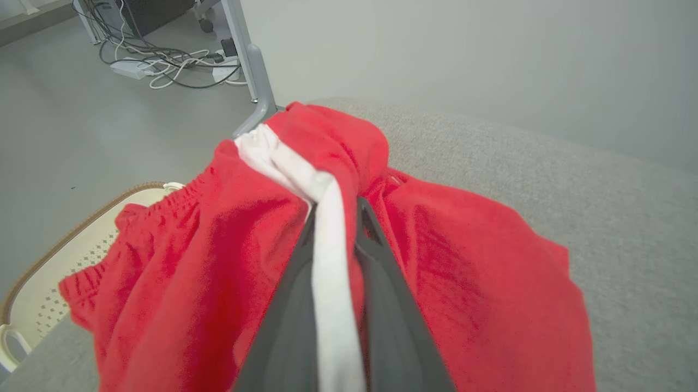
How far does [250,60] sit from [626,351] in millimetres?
796

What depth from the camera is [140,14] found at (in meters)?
1.241

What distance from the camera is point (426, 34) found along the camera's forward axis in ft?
1.504

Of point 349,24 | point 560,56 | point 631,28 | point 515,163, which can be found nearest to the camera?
point 515,163

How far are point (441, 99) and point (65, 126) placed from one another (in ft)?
4.203

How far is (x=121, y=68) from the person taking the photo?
1.116 m

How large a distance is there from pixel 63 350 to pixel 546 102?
2.061ft

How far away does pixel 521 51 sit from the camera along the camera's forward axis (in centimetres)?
41.1

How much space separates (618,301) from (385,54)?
0.509 meters

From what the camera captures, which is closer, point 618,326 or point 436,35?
point 618,326

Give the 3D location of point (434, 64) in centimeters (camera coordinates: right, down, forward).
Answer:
(15.8, -22.9, 48.7)

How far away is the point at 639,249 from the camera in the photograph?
0.471 ft

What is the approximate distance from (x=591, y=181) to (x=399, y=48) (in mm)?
414

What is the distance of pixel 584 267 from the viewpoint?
138 mm

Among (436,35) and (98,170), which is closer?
(436,35)

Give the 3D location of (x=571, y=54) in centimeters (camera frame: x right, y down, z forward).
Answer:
(32.9, -20.0, 38.1)

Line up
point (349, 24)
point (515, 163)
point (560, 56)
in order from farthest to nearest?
point (349, 24) > point (560, 56) > point (515, 163)

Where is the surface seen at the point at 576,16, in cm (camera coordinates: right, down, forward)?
(31.1, -23.7, 34.8)

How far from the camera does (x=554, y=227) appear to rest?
0.512ft

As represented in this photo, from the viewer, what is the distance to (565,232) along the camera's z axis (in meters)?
0.153

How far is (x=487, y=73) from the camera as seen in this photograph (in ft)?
1.494

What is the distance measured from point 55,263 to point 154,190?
192 mm
